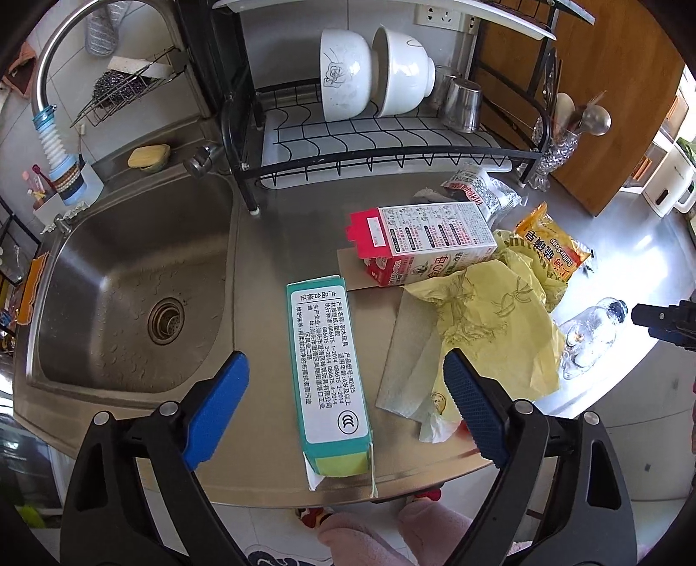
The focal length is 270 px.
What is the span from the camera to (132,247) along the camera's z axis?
19.43 inches

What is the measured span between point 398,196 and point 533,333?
23.4 cm

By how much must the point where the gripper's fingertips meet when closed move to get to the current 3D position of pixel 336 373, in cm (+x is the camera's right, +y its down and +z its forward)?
(-0.7, 2.2, 2.5)

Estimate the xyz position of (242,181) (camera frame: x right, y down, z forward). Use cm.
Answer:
(-11.9, -11.1, 26.9)

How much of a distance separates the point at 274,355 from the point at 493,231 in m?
0.284

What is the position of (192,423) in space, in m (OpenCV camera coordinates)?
(-0.048, 0.044, 0.064)

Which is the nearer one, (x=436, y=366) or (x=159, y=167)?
(x=436, y=366)

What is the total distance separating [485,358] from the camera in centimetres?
17.6

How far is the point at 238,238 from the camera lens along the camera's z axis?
30.7cm

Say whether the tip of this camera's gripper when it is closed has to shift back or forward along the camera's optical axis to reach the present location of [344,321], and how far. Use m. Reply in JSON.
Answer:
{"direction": "forward", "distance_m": 0.041}

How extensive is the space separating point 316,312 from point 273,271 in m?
0.129

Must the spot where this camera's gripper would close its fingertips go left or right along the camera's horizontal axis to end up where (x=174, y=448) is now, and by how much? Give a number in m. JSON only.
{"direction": "left", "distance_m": 0.048}

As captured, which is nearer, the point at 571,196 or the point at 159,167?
the point at 571,196

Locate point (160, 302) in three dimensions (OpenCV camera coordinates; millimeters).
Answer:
(-440, 53, 513)

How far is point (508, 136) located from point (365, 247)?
0.413 metres

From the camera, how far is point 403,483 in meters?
0.184

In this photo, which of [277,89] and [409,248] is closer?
[409,248]

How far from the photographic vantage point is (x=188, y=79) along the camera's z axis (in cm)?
23.4

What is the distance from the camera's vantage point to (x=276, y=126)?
1.158 ft

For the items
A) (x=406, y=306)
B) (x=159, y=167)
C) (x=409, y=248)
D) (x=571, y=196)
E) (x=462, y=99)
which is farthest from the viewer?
(x=159, y=167)

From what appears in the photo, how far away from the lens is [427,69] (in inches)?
10.81

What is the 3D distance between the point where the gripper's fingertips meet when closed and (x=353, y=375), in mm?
34

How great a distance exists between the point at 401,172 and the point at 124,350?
2.243 feet

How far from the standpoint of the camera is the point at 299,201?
0.327 metres

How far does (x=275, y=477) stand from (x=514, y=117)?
613mm

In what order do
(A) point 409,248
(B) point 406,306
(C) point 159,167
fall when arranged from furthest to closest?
1. (C) point 159,167
2. (B) point 406,306
3. (A) point 409,248

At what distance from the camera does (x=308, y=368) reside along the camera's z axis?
15.7 cm
